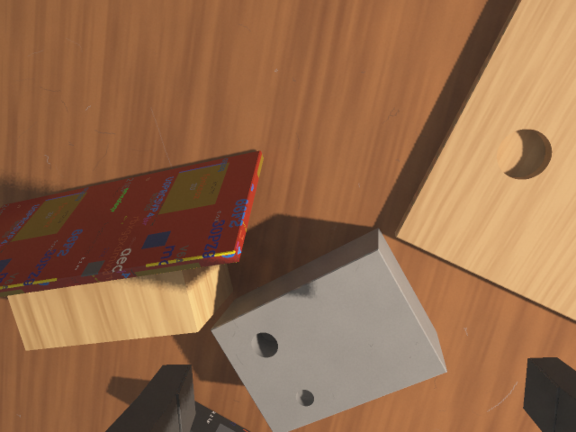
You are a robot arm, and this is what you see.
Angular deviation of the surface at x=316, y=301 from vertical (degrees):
90°
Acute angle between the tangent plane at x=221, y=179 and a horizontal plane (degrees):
62°
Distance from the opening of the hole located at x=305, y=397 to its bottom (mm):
4 millimeters
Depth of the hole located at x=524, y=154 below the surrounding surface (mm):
8 millimeters
